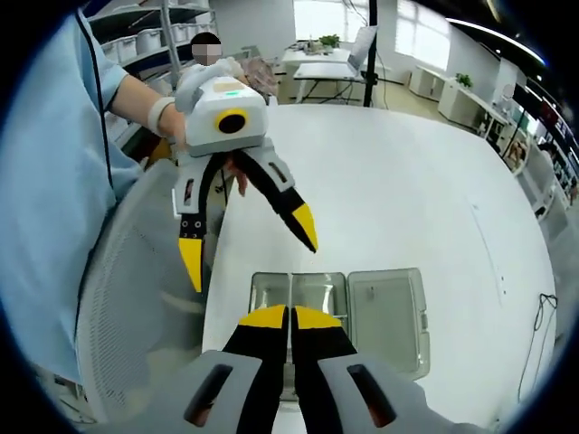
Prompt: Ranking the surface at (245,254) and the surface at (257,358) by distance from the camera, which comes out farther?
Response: surface at (245,254)

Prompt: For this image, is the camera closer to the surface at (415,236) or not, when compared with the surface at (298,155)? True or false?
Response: true

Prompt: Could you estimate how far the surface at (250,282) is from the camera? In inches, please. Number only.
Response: 10.5

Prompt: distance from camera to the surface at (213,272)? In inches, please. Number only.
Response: 11.0

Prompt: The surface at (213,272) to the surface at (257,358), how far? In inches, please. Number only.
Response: 9.8

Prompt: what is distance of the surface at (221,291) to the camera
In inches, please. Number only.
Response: 10.3

